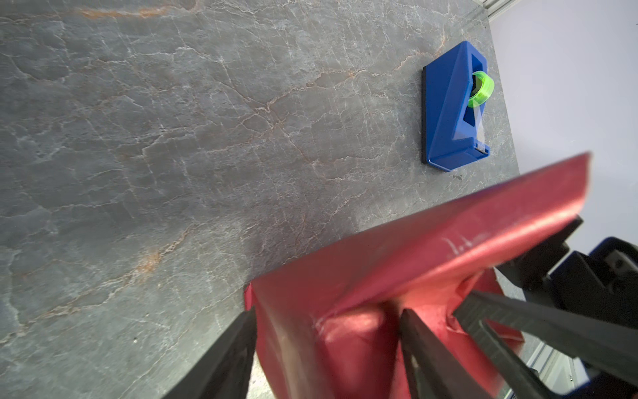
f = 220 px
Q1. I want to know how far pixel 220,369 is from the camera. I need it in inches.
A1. approx. 2.6 inches

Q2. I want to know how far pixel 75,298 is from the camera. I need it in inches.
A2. approx. 5.5 inches

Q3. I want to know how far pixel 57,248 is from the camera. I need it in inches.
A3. approx. 5.4 inches

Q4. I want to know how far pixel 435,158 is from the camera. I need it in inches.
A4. approx. 12.5 inches

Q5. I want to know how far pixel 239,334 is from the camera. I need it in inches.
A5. approx. 3.1 inches

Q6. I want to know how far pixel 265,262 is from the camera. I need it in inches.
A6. approx. 7.8 inches

